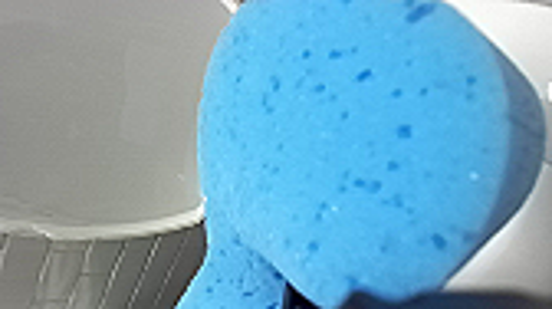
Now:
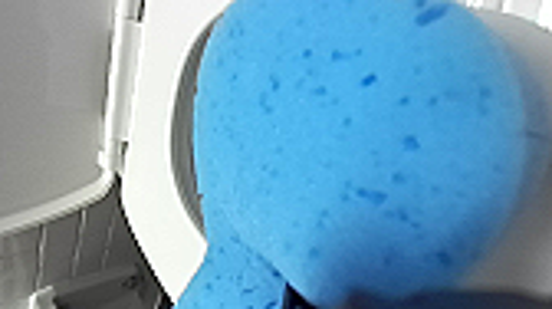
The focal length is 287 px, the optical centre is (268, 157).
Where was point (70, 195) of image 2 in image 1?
[173, 219]
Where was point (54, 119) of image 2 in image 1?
[178, 158]
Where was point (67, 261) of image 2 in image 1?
[128, 293]
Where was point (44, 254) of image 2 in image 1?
[114, 280]
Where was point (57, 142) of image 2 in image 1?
[175, 176]
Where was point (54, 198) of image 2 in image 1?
[161, 219]
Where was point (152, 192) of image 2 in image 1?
hidden
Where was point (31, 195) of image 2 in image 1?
[147, 213]
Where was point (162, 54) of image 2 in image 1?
hidden
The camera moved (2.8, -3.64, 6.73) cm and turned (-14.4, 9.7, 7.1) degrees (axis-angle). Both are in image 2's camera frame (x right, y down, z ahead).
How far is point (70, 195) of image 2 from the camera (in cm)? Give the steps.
Match in image 1: (173, 219)
Lens distortion: small
With the camera's turn undone = (173, 219) rotated by (14.4, -9.7, -7.1) degrees = (123, 163)
Shift in x = 123 - 70 = 53 px
Pixels from centre = 123 - 268 = -145 px
Depth = (focal length * move right - pixels from centre * move ahead) / shift = (287 * 2.8 - (-145) * 6.73) / 53 = (803.6 - (-975.85)) / 53 = 1779.45 / 53 = 33.6 cm
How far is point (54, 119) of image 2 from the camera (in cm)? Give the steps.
Match in image 1: (178, 158)
Lens distortion: small
With the camera's turn undone = (178, 158) rotated by (14.4, -9.7, -7.1) degrees = (114, 97)
Shift in x = 114 - 54 = 60 px
Pixels from centre = 114 - 268 = -154 px
Depth = (focal length * move right - pixels from centre * move ahead) / shift = (287 * 2.8 - (-154) * 6.73) / 60 = (803.6 - (-1036.42)) / 60 = 1840.02 / 60 = 30.7 cm
